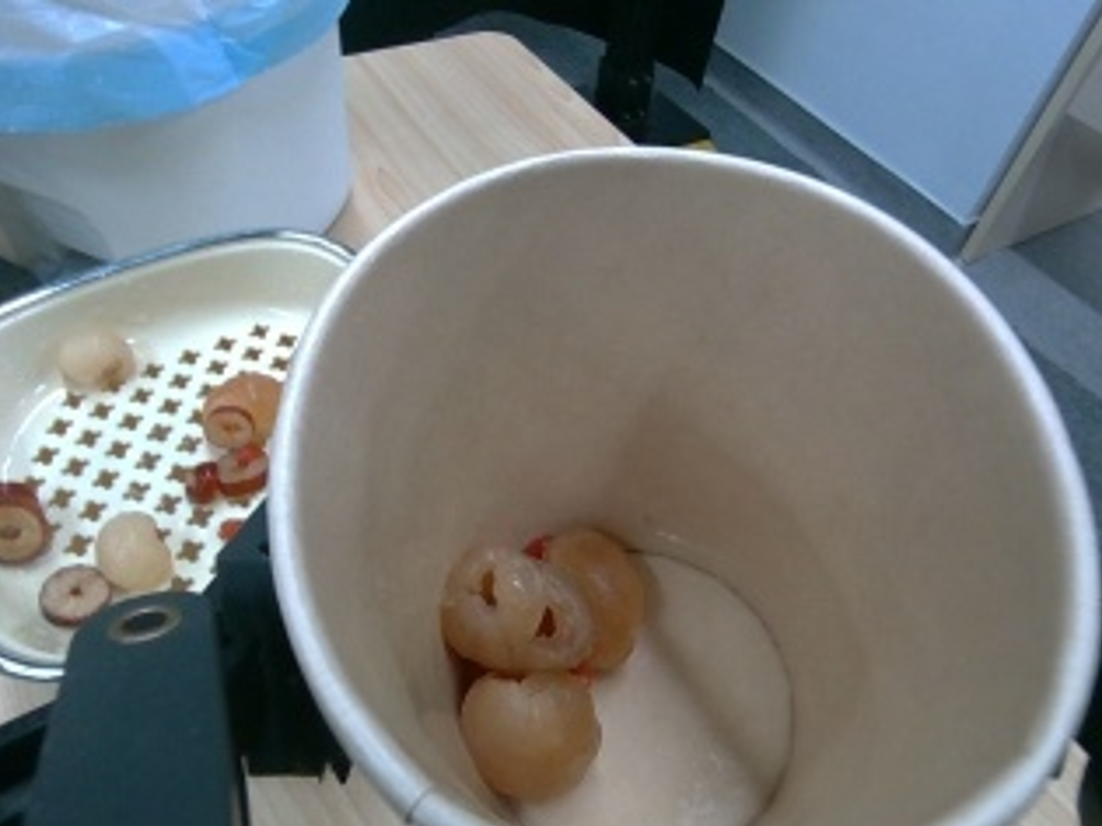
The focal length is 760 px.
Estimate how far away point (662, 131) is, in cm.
171.2
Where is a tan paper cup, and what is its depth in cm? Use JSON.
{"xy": [641, 344], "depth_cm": 12.6}
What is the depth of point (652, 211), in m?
0.098
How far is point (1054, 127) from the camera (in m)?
1.300
